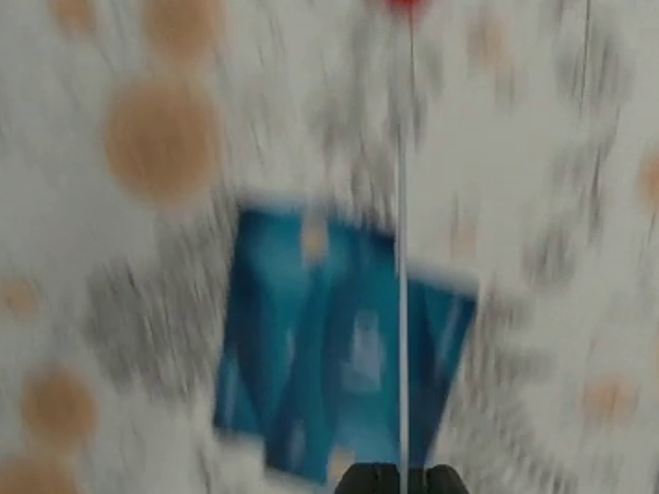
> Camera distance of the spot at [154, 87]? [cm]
About 26.7 cm.
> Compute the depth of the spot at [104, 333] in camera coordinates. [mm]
About 288 mm.
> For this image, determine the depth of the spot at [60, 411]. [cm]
About 29.7 cm.
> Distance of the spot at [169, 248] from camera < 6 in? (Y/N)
N.
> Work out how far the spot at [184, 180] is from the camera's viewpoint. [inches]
About 10.7 in.
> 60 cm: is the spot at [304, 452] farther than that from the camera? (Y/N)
N.
